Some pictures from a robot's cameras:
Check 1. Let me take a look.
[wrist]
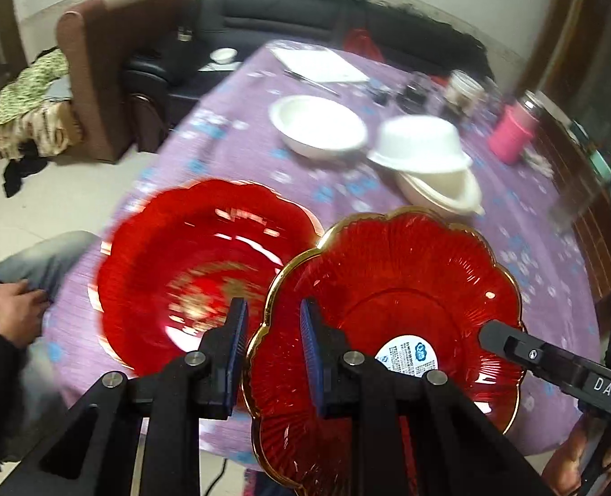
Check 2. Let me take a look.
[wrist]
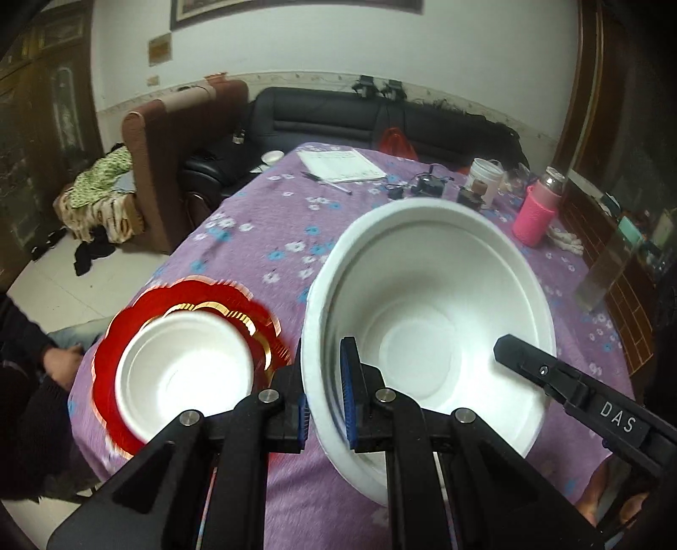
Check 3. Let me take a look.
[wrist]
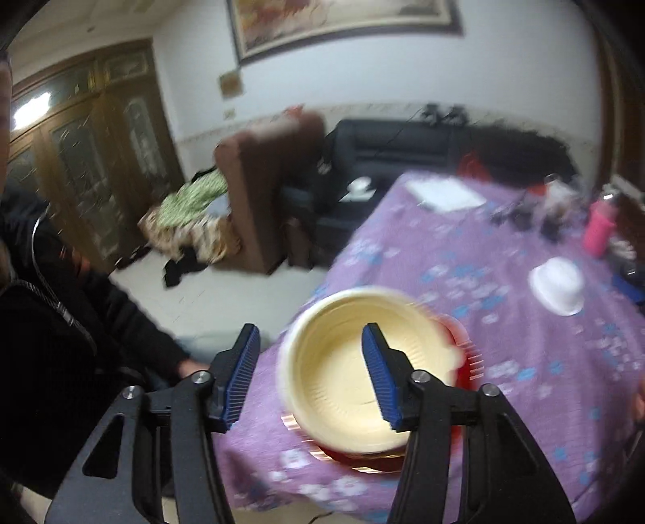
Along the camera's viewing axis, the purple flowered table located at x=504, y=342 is 24.8 cm out.
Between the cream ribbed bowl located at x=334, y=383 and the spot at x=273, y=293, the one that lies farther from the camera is the spot at x=273, y=293.
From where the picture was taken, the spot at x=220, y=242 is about 157.2 cm away.
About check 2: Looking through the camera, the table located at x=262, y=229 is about 40.7 cm away.
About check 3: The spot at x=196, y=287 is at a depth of 165.4 cm.
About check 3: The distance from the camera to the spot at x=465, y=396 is 6.5 cm.
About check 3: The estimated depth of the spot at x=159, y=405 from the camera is 6.3 cm.
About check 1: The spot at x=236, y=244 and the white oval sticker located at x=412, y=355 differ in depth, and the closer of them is the white oval sticker located at x=412, y=355.
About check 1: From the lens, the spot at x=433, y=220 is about 14.7 cm away.
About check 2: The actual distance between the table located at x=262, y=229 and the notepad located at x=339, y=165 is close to 31.4 cm.
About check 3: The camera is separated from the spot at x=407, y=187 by 65.8 cm.
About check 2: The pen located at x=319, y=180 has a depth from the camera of 54.3 cm.
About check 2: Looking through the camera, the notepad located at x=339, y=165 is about 60.7 cm away.
